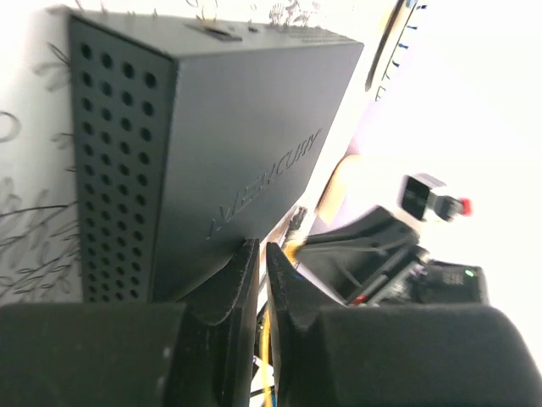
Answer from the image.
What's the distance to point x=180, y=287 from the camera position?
It's 10.2 cm away.
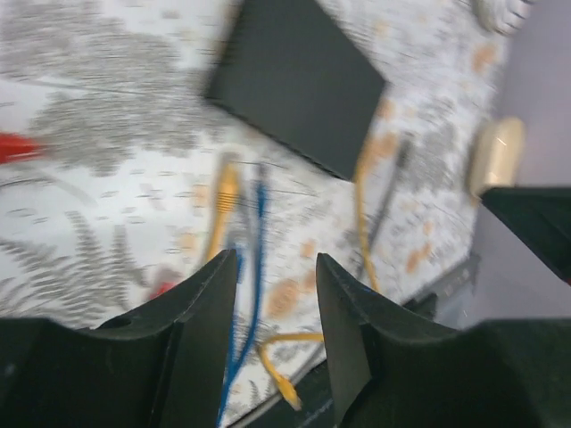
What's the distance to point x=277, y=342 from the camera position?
It's 34.7 cm away.
